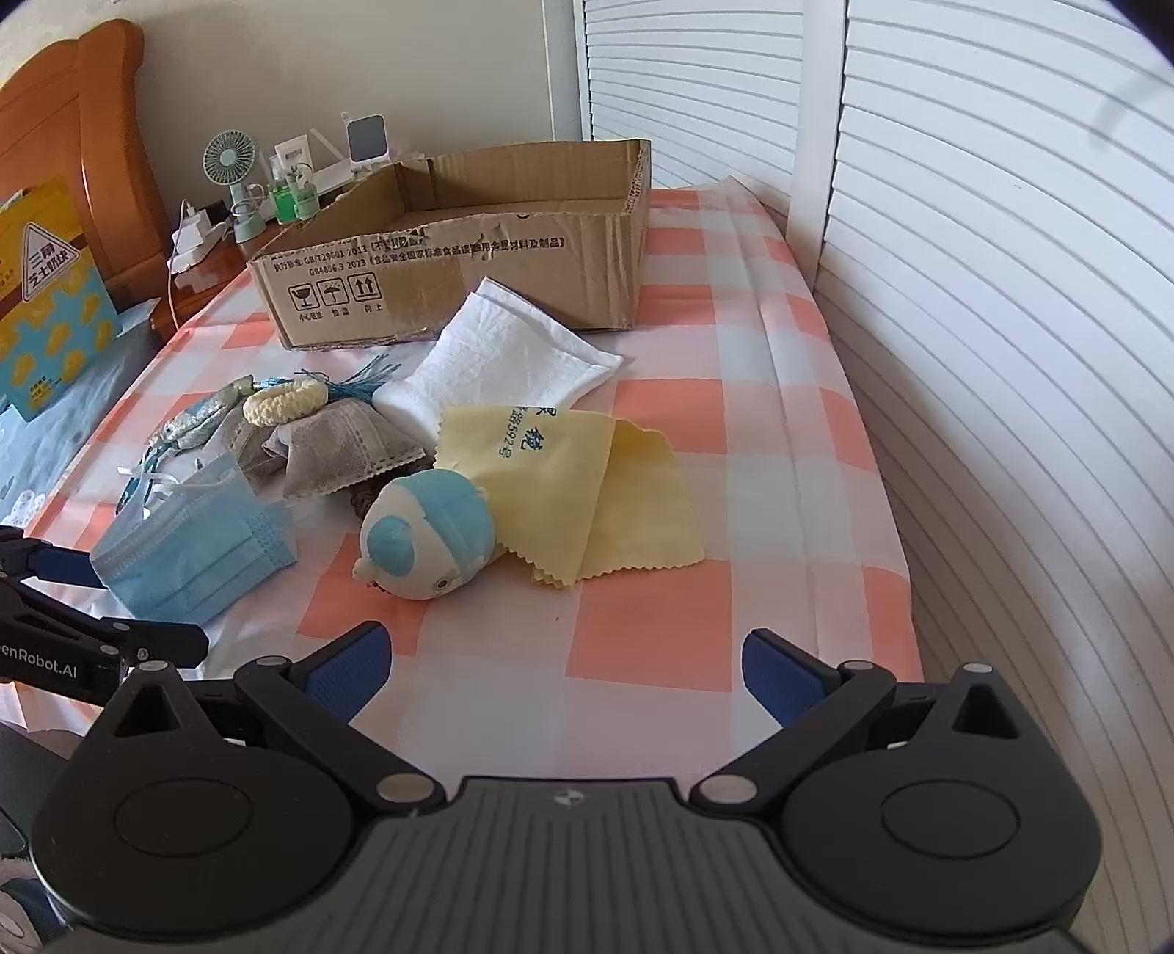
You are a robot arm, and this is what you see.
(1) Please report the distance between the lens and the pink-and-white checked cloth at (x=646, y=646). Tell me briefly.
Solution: Approximately 184 millimetres.
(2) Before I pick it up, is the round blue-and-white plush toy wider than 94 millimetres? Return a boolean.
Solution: False
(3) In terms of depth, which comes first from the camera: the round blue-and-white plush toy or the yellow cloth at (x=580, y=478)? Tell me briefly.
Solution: The round blue-and-white plush toy is closest.
